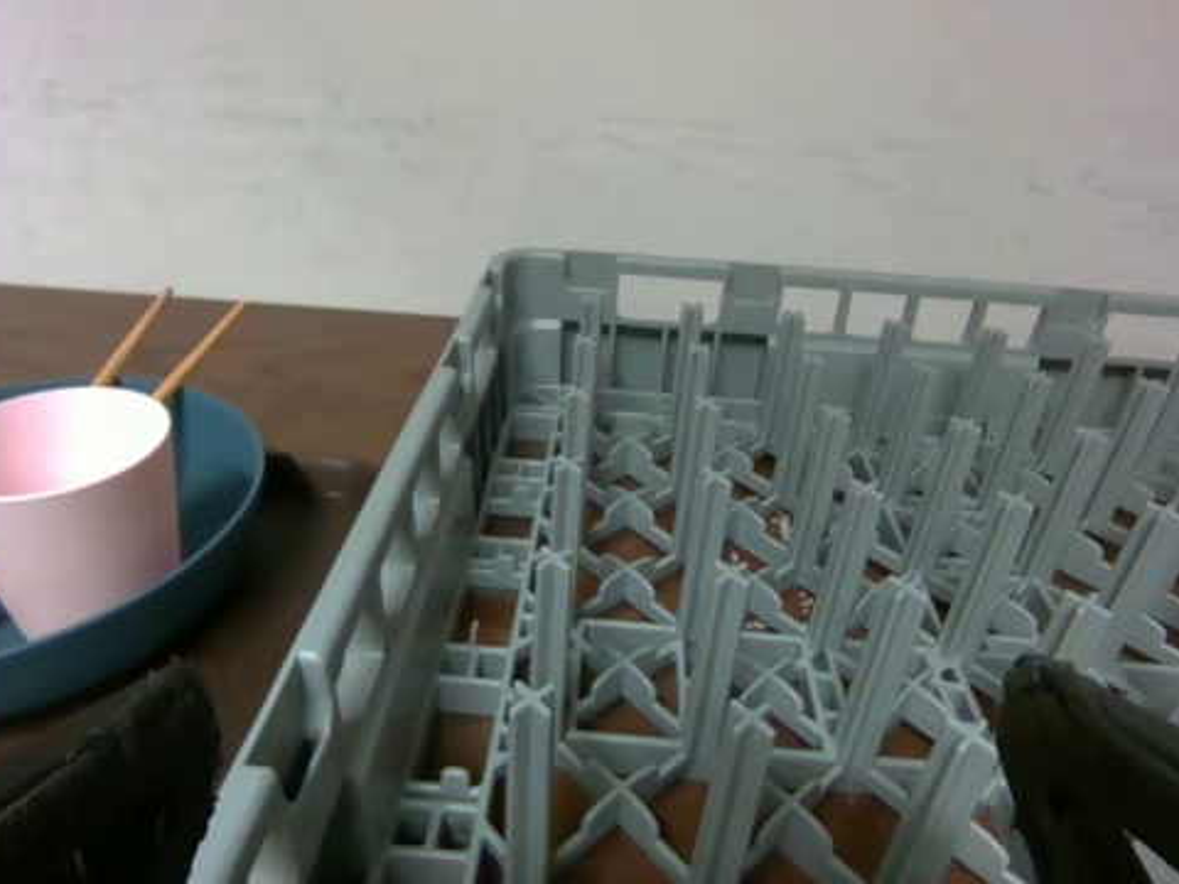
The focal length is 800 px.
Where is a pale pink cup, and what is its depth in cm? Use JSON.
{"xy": [92, 492], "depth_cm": 26.1}
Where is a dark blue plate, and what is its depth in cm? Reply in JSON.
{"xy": [3, 676], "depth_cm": 25.0}
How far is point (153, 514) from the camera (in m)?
0.288
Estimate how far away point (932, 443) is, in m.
0.464
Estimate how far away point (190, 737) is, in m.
0.091
